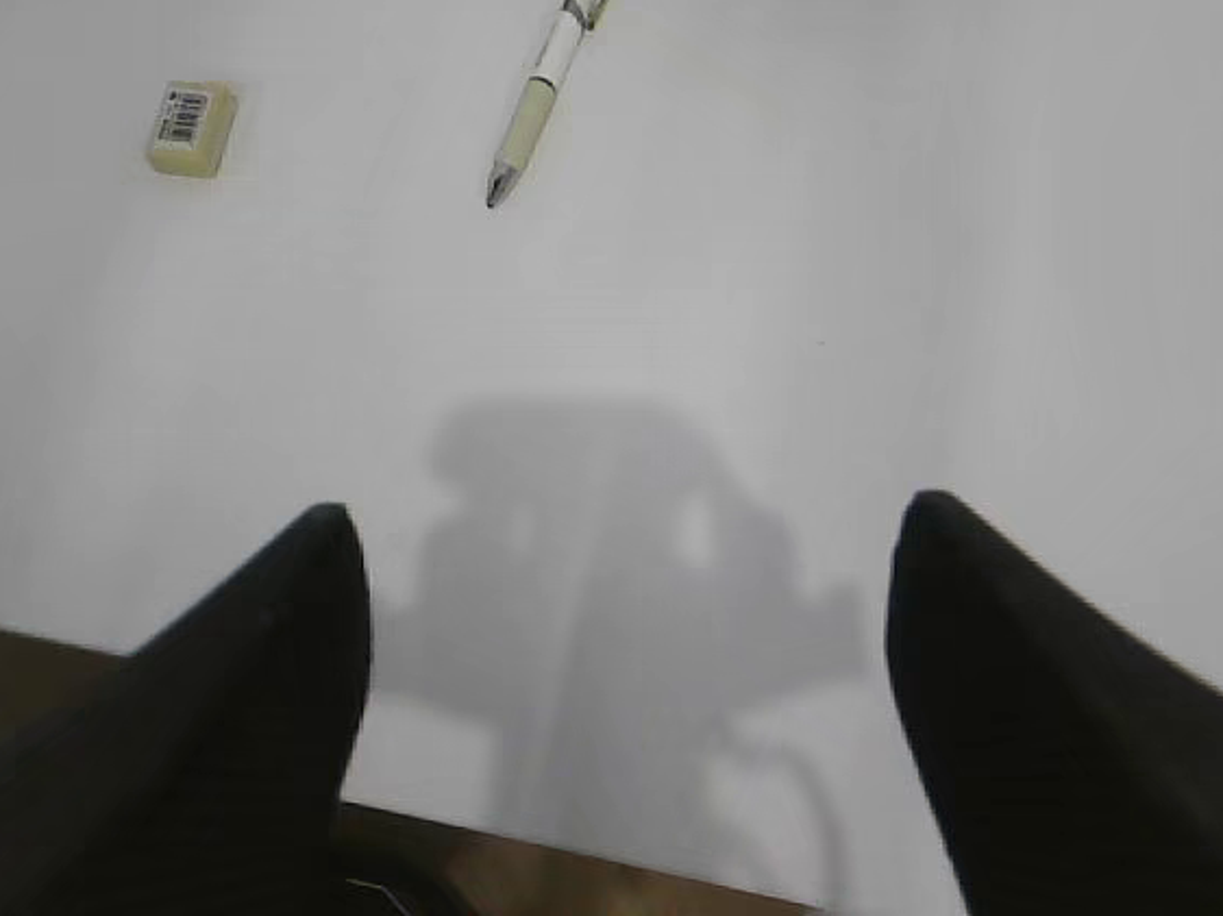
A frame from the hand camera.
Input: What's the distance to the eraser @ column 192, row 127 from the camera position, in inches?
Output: 14.4
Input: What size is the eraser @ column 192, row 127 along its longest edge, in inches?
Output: 1.4
